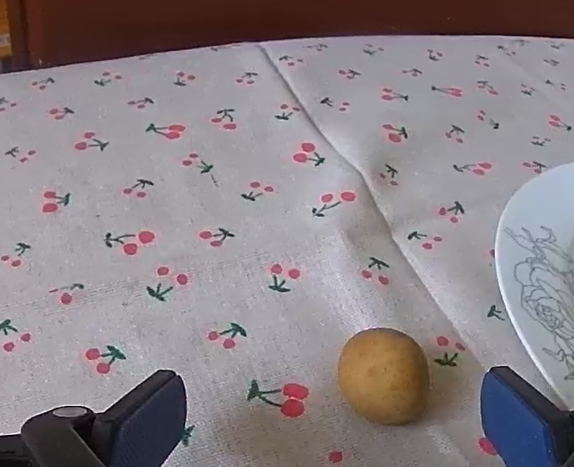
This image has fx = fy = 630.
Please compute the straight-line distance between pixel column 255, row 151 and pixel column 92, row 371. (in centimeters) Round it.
13 centimeters
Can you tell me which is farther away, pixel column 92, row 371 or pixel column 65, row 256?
pixel column 65, row 256
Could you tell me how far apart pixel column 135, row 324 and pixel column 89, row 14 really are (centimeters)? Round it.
23 centimeters
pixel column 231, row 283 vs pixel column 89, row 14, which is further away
pixel column 89, row 14
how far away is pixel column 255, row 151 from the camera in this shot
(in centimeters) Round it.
28 centimeters
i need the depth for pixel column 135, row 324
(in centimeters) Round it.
20 centimeters
